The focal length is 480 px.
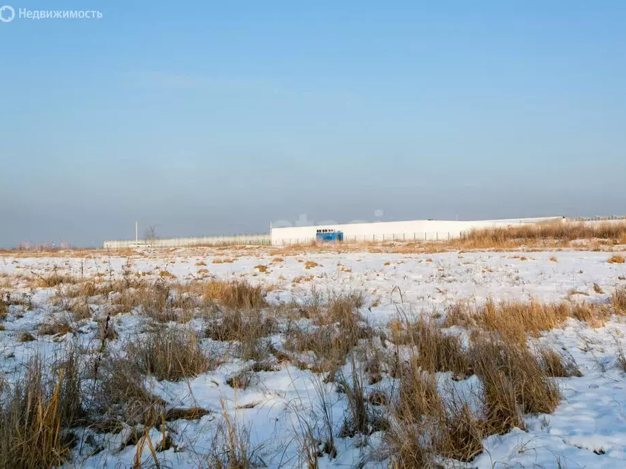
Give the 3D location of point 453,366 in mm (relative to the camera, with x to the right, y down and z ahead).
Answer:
(1354, 1268, 4610)

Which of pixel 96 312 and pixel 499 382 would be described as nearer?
pixel 499 382

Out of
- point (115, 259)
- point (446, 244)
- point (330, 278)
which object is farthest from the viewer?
point (446, 244)

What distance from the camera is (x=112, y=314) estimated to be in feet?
23.9

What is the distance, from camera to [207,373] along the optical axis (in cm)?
458

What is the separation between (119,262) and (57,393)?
66.0ft

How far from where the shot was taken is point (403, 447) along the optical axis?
2.93m

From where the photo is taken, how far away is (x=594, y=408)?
360 centimetres

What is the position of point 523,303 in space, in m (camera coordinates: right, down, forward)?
(3.32, 1.10, 7.53)

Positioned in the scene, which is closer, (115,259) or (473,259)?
(473,259)

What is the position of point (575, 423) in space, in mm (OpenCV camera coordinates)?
(1853, 1335, 3362)

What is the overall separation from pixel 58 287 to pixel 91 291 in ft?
2.15

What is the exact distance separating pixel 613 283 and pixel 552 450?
26.8 ft

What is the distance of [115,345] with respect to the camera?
18.0ft

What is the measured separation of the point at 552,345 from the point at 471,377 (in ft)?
5.01

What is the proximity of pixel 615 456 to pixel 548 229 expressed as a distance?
32944mm

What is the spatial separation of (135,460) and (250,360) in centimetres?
212

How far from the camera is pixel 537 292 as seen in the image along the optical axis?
9266 millimetres

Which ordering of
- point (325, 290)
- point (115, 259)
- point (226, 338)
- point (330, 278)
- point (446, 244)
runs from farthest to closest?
point (446, 244) → point (115, 259) → point (330, 278) → point (325, 290) → point (226, 338)

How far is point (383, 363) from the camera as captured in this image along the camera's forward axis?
4611mm

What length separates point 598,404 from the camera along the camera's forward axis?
12.0 ft

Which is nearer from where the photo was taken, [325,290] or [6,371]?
[6,371]

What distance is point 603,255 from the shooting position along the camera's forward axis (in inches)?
667
